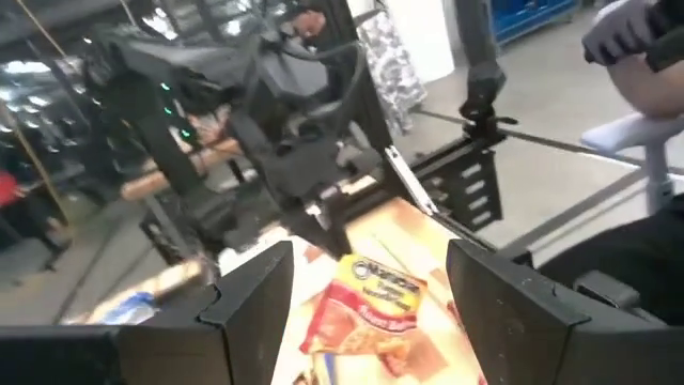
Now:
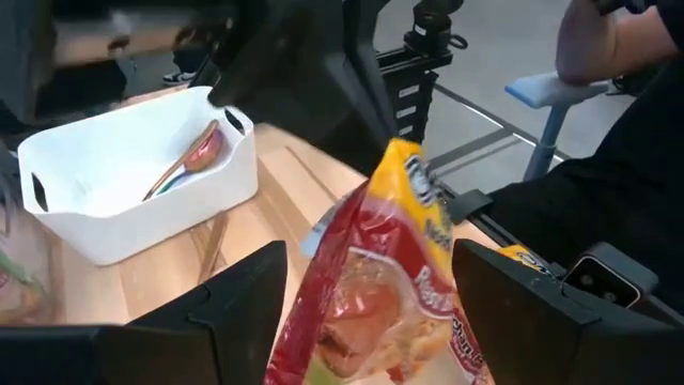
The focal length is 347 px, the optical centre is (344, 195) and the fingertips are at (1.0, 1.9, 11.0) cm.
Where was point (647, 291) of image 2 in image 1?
[624, 304]
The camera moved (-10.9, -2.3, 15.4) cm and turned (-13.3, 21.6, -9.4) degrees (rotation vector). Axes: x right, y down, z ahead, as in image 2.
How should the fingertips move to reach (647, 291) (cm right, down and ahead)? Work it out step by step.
In image 1: (624, 304)
Lens distortion: small
Corrected for the turn = (624, 304) rotated by (13.3, -21.6, 9.4) degrees = (435, 233)
Disparity in x = 435 - 647 = -212 px
Pixels from centre = 435 - 344 = 91 px
Depth = (focal length * move right - pixels from centre * move ahead) / disparity = (347 * (-10.9) - 91 * 15.4) / (-212) = (-3782.3 - 1401.4) / (-212) = -5183.7 / (-212) = 24.5 cm
Right of the camera ≈ 21.7 cm
Down from the camera ≈ 6.8 cm
Offset = (right, down, depth) - fingertips = (21.7, 6.8, 24.5) - (1.0, 1.9, 11.0) = (20.7, 4.9, 13.5) cm
Between the fingers? no
